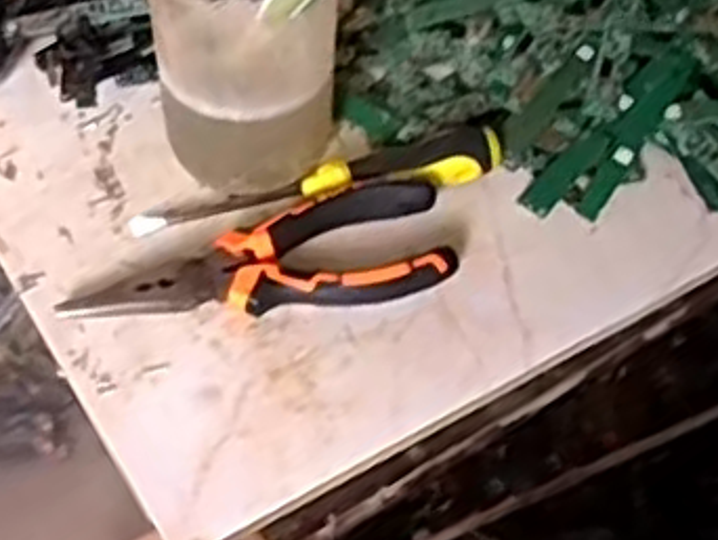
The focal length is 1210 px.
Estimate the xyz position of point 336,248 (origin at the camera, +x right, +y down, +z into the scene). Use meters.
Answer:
(-0.009, -0.009, 0.506)

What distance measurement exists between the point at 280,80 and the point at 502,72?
125mm

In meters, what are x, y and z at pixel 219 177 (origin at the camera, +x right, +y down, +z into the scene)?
(-0.060, -0.040, 0.514)

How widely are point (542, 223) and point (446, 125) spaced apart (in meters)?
0.063

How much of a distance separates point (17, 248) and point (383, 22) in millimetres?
211

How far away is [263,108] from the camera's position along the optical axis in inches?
18.84

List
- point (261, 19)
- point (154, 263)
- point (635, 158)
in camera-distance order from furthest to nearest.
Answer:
1. point (635, 158)
2. point (154, 263)
3. point (261, 19)

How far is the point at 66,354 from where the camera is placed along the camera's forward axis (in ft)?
1.524

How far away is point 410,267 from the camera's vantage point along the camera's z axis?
48.3 cm

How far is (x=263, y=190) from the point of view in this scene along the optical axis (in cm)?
51.1

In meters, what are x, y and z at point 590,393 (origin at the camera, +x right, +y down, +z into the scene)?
(0.183, 0.098, 0.972)

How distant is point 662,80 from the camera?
54.2cm

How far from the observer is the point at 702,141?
1.775ft

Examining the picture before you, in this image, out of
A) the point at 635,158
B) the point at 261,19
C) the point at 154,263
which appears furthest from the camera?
the point at 635,158

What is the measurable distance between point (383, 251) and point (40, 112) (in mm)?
170

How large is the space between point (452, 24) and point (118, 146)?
0.546 feet

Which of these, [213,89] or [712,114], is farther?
[712,114]

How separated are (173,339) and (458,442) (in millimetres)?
119

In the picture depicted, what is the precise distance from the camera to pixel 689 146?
1.778 feet

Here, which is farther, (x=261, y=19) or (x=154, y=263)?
(x=154, y=263)

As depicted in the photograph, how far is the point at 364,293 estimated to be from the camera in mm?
483

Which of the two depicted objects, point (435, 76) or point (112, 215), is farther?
point (435, 76)

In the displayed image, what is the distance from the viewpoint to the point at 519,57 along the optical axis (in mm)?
546
